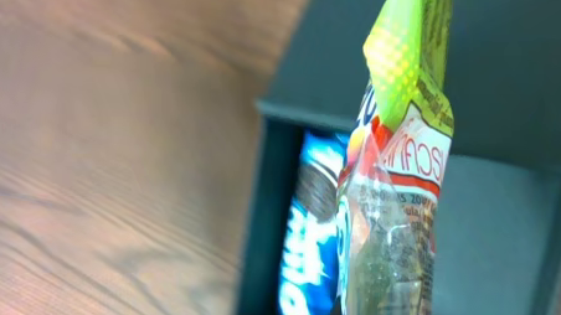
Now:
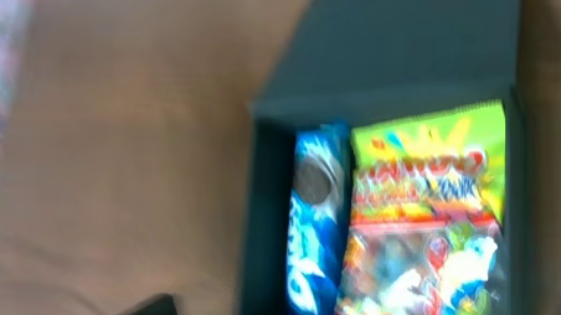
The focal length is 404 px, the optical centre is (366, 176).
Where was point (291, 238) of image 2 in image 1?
[289, 250]
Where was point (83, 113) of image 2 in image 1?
[6, 3]
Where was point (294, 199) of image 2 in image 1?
[296, 206]
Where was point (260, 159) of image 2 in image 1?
[263, 167]
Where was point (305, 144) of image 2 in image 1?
[315, 152]
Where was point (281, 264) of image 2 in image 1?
[275, 275]
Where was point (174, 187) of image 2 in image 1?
[139, 136]
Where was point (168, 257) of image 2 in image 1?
[133, 214]
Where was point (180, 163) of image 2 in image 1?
[147, 108]
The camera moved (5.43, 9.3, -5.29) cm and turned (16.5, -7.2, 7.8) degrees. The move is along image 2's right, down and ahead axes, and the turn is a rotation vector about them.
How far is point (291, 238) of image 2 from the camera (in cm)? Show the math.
In image 1: (289, 250)
Lens distortion: small
Without the rotation = (289, 250) rotated by (-16.5, 7.2, -7.8) degrees = (356, 386)
Disparity in y = 386 - 238 = 148 px
Pixels from centre = 386 - 176 = 210 px
Depth = (focal length * move down - pixels from centre * move ahead) / disparity = (404 * 9.3 - 210 * (-5.29)) / 148 = (3757.2 - (-1110.9)) / 148 = 4868.1 / 148 = 32.9 cm
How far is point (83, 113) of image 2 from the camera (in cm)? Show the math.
In image 1: (6, 3)
Lens distortion: small
Without the rotation = (6, 3) rotated by (-16.5, 7.2, -7.8) degrees = (95, 177)
Disparity in y = 177 - 113 = 64 px
Pixels from centre = 177 - 176 = 1 px
Depth = (focal length * move down - pixels from centre * move ahead) / disparity = (404 * 9.3 - 1 * (-5.29)) / 64 = (3757.2 - (-5.29)) / 64 = 3762.49 / 64 = 58.8 cm
